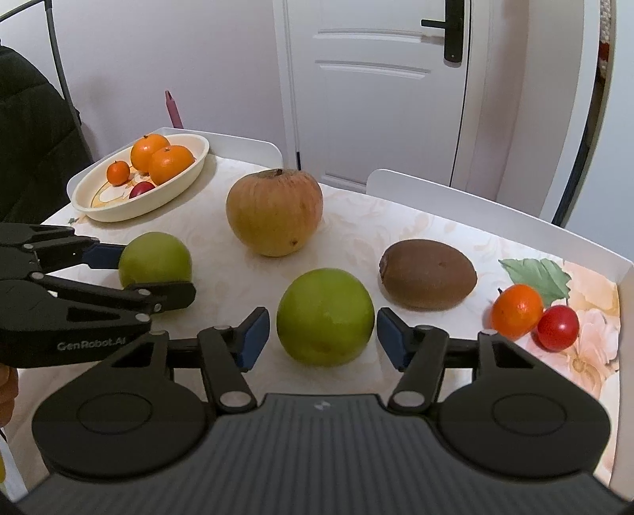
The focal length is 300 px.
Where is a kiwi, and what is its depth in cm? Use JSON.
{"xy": [428, 273], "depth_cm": 17.1}
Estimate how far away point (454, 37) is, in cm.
74.0
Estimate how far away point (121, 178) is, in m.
0.336
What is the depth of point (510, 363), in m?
0.069
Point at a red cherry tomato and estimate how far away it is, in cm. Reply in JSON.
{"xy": [558, 327], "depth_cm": 13.9}
